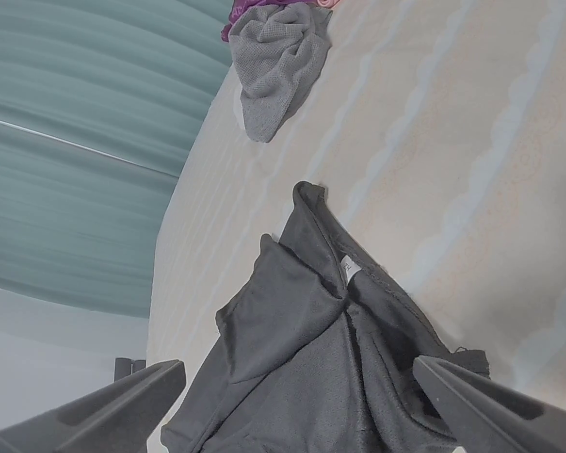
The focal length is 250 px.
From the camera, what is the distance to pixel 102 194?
152.8 centimetres

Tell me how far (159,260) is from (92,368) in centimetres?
176.1

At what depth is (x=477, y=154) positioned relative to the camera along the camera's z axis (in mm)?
120

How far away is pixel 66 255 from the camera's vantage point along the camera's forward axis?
1.668m

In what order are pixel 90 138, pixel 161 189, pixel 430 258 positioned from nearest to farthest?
pixel 430 258, pixel 90 138, pixel 161 189

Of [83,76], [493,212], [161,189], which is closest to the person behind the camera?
[493,212]

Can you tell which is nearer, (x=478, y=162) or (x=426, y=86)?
(x=478, y=162)

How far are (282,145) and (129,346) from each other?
262.3cm

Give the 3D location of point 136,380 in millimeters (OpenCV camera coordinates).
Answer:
(-47, 48, 65)

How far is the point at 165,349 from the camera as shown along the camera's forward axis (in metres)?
0.588

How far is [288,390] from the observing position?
0.173 meters

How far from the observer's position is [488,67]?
0.387 feet

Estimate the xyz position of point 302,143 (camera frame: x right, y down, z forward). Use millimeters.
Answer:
(23, -96, 285)

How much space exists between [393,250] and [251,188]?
10.07 inches

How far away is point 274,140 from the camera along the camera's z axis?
35.1 centimetres

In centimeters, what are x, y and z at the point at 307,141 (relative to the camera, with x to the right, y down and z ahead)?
(2.7, -9.6, 27.7)

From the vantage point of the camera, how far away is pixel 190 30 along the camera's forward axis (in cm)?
115.6

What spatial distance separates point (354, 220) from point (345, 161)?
0.197 ft

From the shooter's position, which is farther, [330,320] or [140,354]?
[140,354]

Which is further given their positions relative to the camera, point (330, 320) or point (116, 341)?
point (116, 341)

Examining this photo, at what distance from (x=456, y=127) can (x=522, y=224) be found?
0.246 feet

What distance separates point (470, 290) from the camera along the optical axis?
0.108 m

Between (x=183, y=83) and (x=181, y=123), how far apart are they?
0.792 feet
